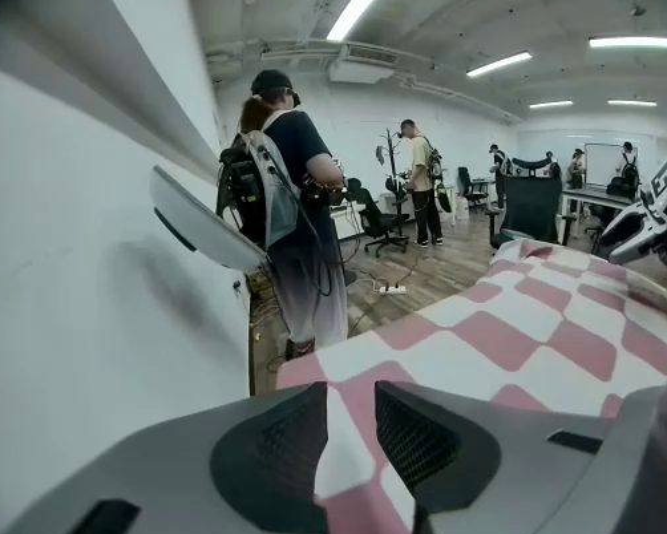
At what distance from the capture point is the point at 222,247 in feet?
1.816

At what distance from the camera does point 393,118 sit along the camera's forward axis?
3303 millimetres

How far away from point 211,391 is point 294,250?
0.623 metres

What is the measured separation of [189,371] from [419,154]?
9.088ft

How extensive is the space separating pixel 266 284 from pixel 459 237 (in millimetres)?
2751

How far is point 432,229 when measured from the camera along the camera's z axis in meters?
2.591

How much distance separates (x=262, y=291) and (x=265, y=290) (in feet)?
0.103

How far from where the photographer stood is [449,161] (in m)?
3.935

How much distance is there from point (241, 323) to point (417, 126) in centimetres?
456.4

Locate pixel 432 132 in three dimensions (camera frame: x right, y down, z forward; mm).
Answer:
(2044, -2945, 3619)

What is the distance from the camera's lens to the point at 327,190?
27.49 inches

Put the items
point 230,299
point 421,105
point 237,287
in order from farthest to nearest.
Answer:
point 421,105
point 237,287
point 230,299

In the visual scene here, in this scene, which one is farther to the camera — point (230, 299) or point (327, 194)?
point (230, 299)

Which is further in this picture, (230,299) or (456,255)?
(456,255)

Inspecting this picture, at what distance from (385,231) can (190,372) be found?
2.453m

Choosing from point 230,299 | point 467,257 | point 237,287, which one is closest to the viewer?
point 230,299

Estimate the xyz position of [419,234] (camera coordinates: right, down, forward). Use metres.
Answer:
(1.181, -0.468, 2.637)

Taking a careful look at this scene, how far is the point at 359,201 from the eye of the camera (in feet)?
7.426

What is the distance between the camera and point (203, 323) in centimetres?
78.7

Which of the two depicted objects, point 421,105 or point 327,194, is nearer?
point 327,194

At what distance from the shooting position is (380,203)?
143.08 inches

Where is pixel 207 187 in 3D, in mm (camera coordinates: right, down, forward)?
(-1102, -705, 1591)

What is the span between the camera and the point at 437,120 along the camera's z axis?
3577 mm
